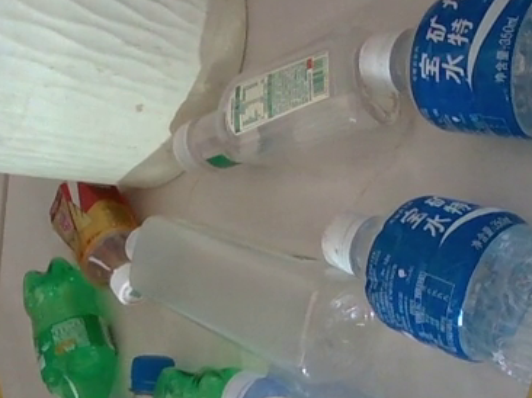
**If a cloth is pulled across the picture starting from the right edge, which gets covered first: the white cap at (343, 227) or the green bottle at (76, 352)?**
the white cap

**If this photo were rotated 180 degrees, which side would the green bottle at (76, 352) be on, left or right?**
right

